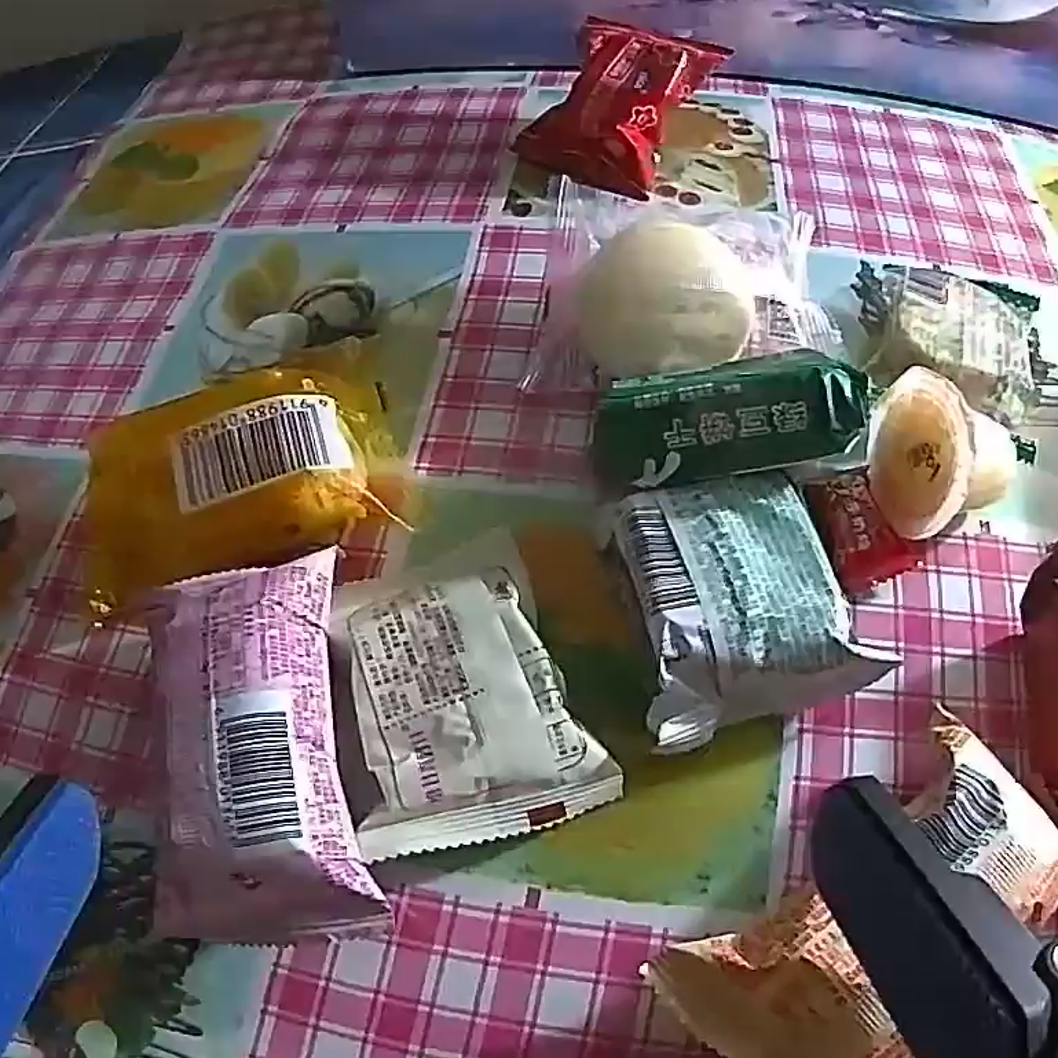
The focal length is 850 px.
**If your gaze crosses the photo side to side and lands on the red wrapper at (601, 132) earlier than the green packet at (800, 406), which edge is it heading toward, right or left?**
right

**To start with the rightmost of the two items in the image, which should the arm pick up, the pink foil biscuit packet at (257, 859) or the green packet at (800, 406)?**
the green packet

**Seen from the camera, does reaching the pink foil biscuit packet at (257, 859) from its right put the hand between the red wrapper and the pink foil biscuit packet at (257, 859)?**
yes

**If the pink foil biscuit packet at (257, 859) were perfectly sharp in this shot, would any blur on the red wrapper come from it being behind the focus or in front of the focus?**
behind the focus

**Rotate this image 180 degrees: would the pink foil biscuit packet at (257, 859) then appear lower than the green packet at (800, 406)?**
no

